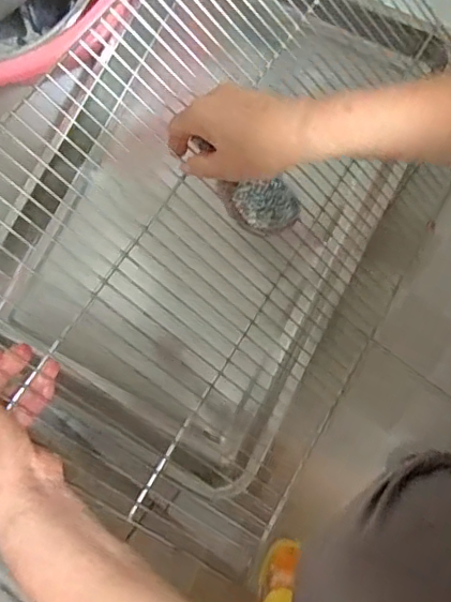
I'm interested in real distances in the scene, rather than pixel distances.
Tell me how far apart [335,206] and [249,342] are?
197mm

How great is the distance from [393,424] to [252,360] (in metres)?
0.172

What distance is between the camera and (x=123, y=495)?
0.640 meters

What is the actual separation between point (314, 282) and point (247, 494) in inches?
9.83

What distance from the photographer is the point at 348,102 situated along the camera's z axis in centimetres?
36.1

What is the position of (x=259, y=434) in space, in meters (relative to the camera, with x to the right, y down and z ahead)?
(0.041, 0.148, 0.715)

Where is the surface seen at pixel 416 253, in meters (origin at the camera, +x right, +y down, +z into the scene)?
(0.227, -0.058, 0.703)

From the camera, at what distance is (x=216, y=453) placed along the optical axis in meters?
0.695

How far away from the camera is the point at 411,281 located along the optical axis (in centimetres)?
70.6

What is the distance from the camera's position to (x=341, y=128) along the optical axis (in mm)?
366

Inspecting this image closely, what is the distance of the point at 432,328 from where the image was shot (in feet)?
2.299

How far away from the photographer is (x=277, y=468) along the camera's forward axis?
71.9 centimetres

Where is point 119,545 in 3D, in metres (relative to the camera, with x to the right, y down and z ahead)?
(-0.061, 0.140, 0.379)

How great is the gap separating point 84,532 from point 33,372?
119mm

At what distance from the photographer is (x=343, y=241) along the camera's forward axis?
0.734 meters

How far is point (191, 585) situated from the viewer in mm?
675

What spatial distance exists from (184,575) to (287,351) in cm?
25.6

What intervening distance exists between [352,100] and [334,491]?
480mm
